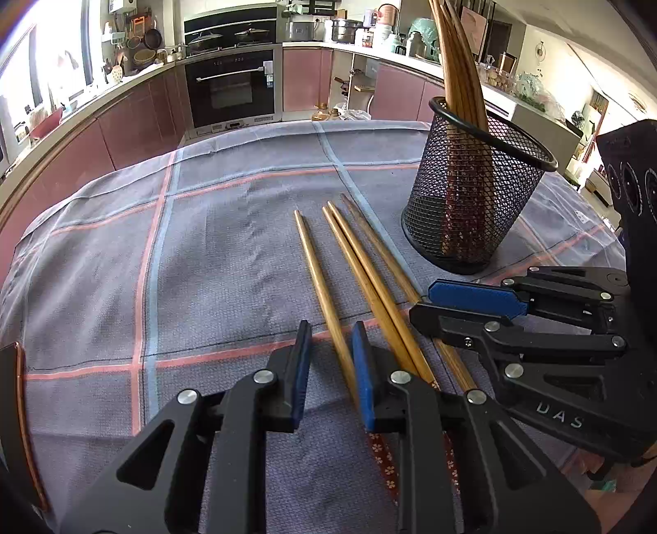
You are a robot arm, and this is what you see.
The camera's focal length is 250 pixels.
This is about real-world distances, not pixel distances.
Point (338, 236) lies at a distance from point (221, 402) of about 0.125 metres.
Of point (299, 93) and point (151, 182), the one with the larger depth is point (299, 93).
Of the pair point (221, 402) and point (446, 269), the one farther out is point (446, 269).
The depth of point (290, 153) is 0.232 metres.
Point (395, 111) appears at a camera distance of 0.994 metres.
